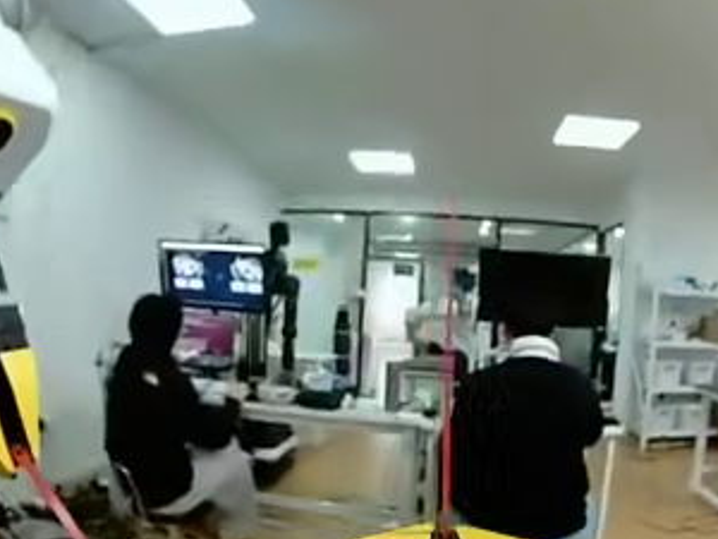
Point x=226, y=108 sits 3.8 m from the camera.
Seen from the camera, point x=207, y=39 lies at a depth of 2.7 m.
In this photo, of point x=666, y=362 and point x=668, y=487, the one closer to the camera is point x=668, y=487.
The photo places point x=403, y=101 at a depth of 3.5 m.
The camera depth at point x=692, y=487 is 2.6 m.
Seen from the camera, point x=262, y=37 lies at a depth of 2.7 m.
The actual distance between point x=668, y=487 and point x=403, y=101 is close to 3.4 m.
